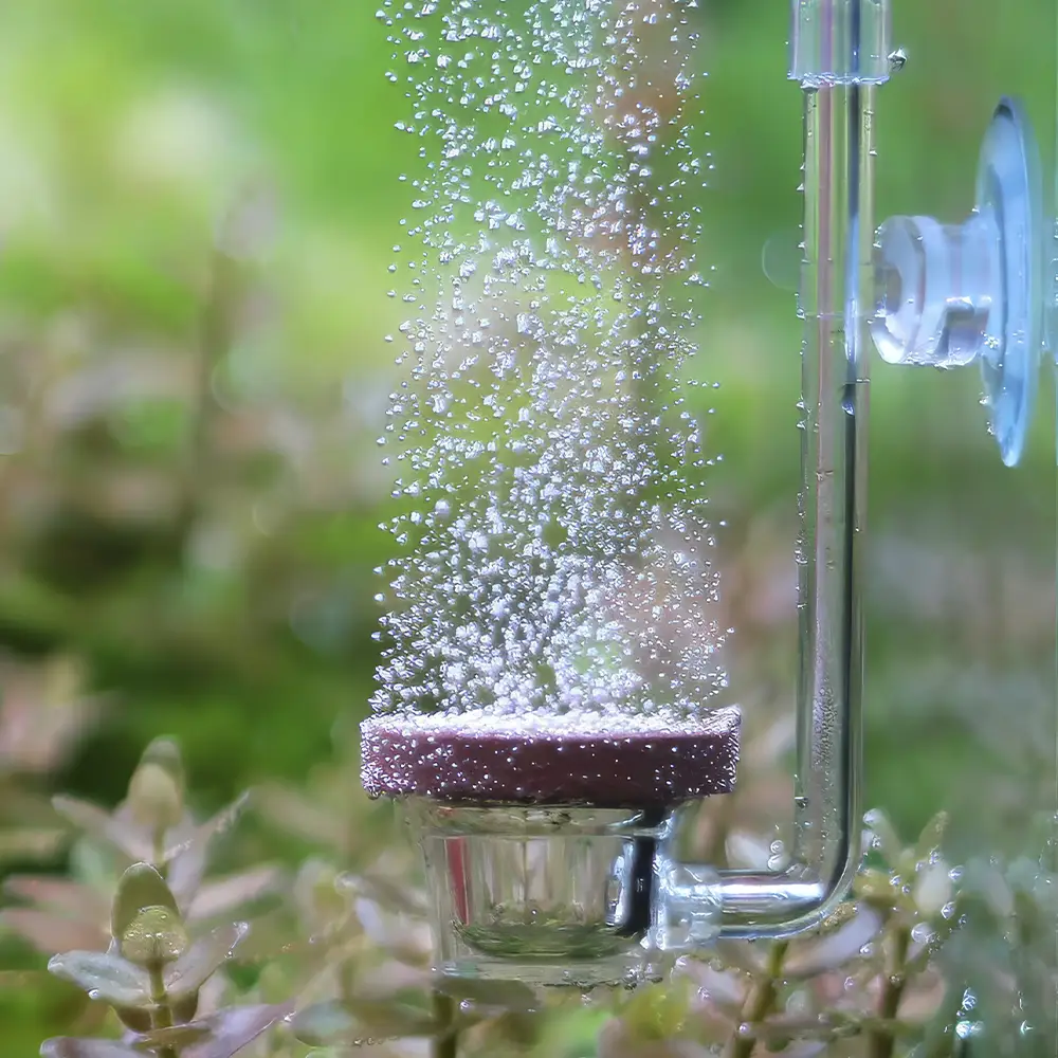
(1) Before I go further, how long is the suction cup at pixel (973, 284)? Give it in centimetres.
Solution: 2.2 centimeters
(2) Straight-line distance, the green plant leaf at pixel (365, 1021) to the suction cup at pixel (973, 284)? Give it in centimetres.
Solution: 6.2 centimeters
